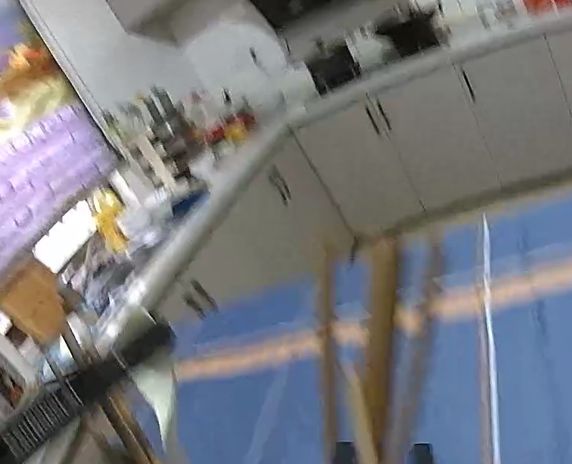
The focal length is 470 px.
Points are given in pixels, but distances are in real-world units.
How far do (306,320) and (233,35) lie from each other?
2390 millimetres

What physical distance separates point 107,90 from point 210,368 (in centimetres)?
187.2

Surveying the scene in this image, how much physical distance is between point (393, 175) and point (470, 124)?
1.427ft

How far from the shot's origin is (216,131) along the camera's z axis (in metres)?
2.43

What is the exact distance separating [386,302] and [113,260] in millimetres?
1677

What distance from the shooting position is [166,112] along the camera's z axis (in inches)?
92.73

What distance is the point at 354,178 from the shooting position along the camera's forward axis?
2.19m

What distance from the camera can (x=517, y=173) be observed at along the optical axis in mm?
1929

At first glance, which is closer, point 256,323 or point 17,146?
point 256,323

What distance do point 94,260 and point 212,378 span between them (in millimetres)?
1246

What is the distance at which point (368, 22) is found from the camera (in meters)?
2.28

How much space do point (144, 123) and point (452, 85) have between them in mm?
1415

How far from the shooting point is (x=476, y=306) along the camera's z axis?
38.3 cm

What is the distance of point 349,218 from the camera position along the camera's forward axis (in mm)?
2325

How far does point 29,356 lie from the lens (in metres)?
1.33

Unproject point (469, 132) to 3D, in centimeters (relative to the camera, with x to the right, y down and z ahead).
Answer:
(77.5, -46.5, 190.5)

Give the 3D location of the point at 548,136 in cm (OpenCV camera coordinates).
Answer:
(111.0, -47.6, 179.0)

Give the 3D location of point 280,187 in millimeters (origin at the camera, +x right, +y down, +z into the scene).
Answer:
(-26, -179, 1882)

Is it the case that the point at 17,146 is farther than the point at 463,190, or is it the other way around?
the point at 463,190

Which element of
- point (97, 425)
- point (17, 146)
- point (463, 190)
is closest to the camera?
point (97, 425)

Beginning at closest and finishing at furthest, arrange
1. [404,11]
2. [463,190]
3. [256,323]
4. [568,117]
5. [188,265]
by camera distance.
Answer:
1. [256,323]
2. [188,265]
3. [568,117]
4. [404,11]
5. [463,190]

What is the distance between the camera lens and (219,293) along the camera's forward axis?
1.35m
